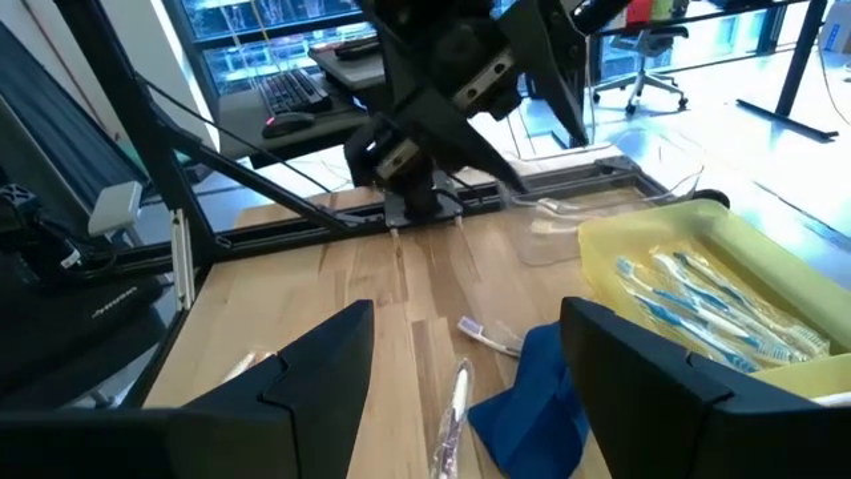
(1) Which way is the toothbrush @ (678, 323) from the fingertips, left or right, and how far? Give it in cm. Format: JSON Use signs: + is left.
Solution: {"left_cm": -24}
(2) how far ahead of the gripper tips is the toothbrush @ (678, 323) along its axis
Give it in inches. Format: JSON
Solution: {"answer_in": 11}
